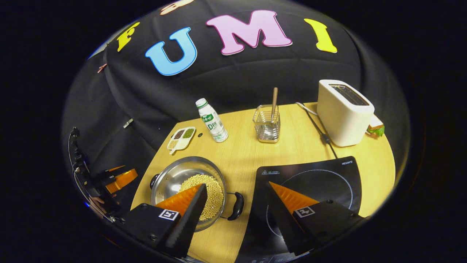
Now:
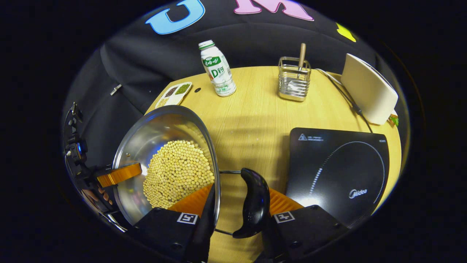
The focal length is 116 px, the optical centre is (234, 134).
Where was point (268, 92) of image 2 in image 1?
[251, 137]
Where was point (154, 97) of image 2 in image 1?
[164, 135]
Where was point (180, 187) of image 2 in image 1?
hidden
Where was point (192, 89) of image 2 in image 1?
[195, 134]
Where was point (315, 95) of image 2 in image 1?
[288, 133]
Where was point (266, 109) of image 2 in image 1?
[248, 152]
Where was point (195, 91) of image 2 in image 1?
[198, 136]
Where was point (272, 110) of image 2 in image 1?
[253, 152]
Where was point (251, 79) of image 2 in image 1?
[240, 125]
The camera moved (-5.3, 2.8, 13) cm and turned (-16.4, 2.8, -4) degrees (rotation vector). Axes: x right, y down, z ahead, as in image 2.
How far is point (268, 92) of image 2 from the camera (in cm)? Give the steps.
Same point in image 1: (251, 137)
Lens distortion: too large to triangulate
Depth by eye ≈ 32.0 cm
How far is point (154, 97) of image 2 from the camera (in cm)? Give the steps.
Same point in image 1: (164, 135)
Lens distortion: too large to triangulate
Depth by eye ≈ 73.5 cm
